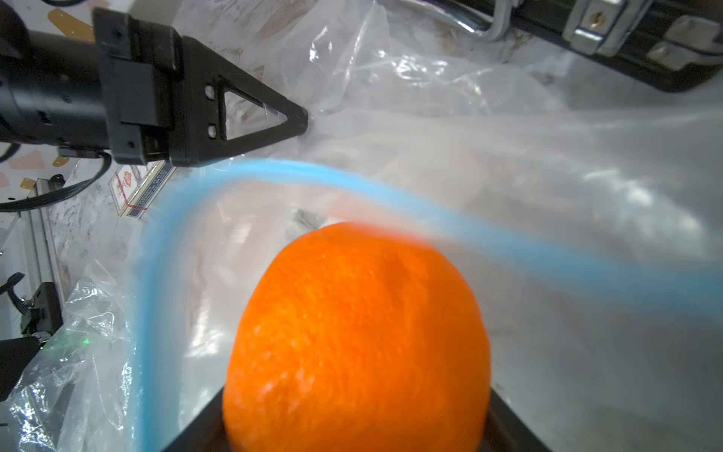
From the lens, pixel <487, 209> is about one hundred fifty-six millimetres away.
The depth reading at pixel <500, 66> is one hundred sixty-eight millimetres.
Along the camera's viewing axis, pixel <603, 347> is one hundred twenty-seven millimetres out.
